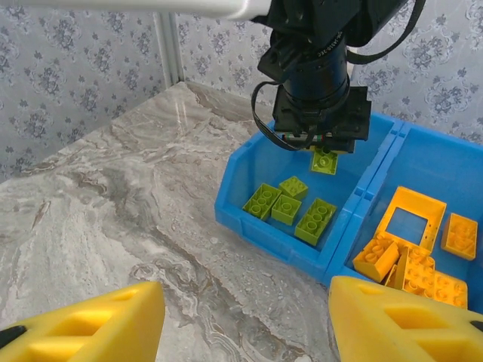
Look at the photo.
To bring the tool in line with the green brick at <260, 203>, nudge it right.
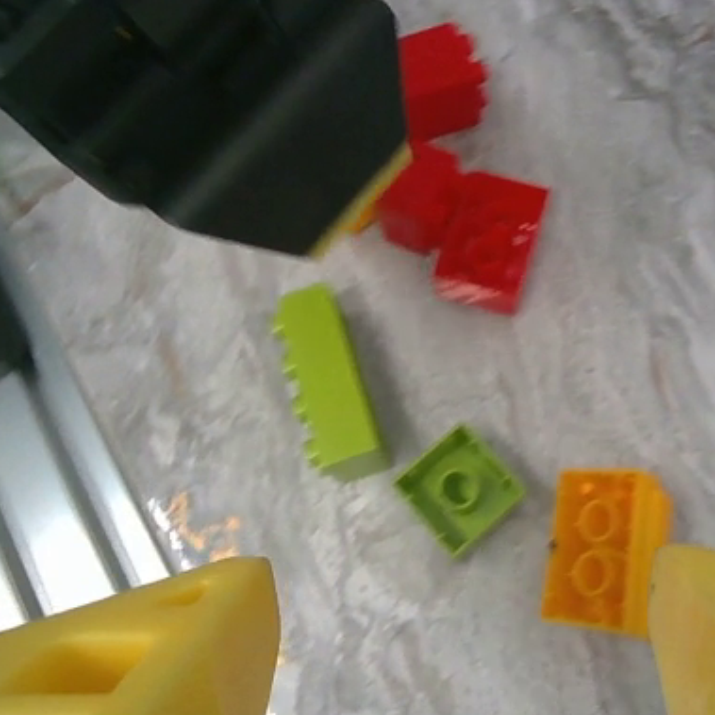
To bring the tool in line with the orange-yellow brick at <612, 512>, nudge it right.
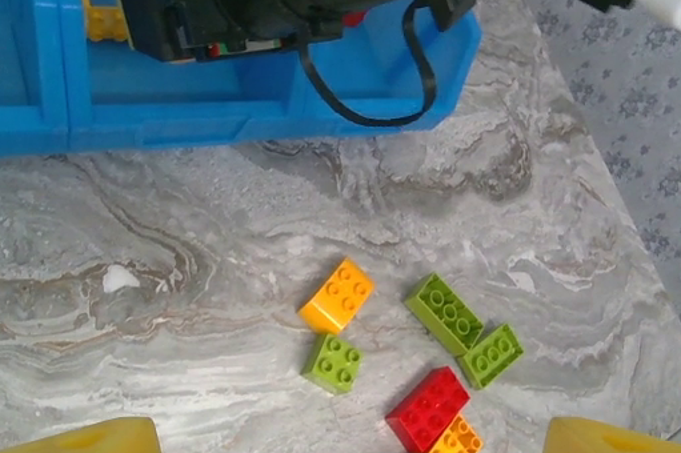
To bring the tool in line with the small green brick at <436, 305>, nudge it right.
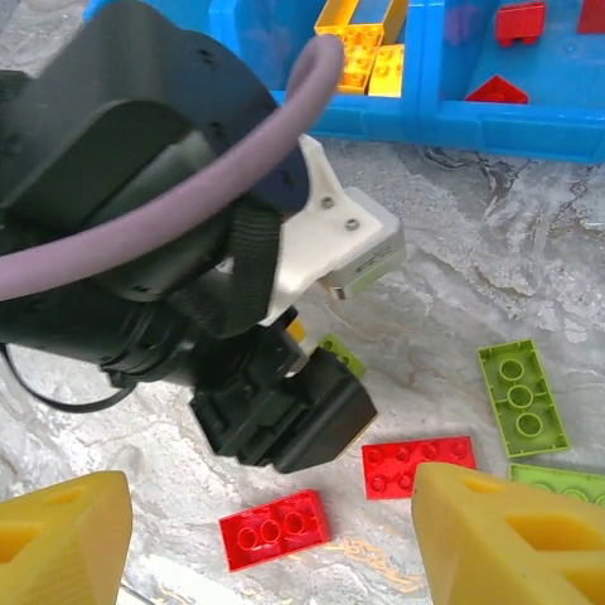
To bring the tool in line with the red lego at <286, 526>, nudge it right.
